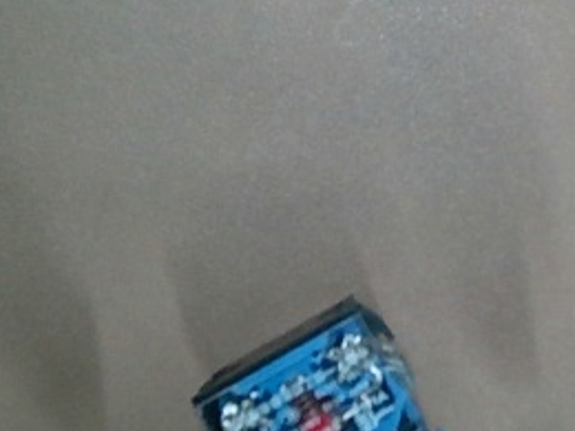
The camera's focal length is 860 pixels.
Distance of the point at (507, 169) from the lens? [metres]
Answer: around 0.174 m
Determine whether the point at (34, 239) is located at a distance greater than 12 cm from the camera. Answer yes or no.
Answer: yes
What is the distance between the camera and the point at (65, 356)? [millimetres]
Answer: around 176 mm
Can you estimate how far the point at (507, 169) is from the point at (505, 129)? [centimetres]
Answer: around 0.8 cm
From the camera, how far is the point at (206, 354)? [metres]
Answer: around 0.176 m
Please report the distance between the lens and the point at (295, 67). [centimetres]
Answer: around 17.3 cm
